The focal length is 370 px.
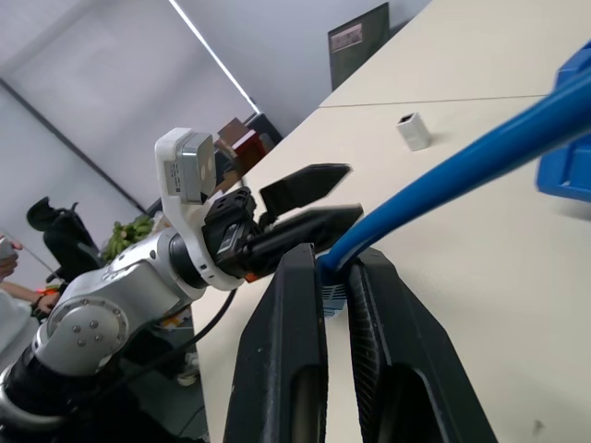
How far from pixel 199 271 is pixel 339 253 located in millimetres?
178

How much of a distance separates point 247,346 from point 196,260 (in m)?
0.182

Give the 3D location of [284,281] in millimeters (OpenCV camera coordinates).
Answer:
(-1, 11, 74)

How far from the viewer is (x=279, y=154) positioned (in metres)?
0.663

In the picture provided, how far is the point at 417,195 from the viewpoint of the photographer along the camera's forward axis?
62 millimetres

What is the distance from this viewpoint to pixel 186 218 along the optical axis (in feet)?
0.753

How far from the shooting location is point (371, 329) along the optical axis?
64mm

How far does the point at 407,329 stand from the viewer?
6.5 cm

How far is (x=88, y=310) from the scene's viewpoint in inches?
9.47

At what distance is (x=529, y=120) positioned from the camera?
50mm

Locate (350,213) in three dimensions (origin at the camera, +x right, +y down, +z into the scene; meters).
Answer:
(0.033, -0.006, 0.205)

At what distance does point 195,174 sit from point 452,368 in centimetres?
18.9

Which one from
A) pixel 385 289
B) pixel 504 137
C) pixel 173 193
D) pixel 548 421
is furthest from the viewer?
pixel 173 193

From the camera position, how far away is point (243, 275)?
0.791ft

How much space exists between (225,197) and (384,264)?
0.200 meters

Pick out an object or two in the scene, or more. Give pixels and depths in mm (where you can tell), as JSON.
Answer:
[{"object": "white coupler", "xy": [412, 130], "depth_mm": 356}, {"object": "blue cable", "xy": [462, 171]}, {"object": "table", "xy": [480, 276]}]

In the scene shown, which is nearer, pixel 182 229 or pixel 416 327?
pixel 416 327

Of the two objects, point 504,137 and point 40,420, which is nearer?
point 504,137
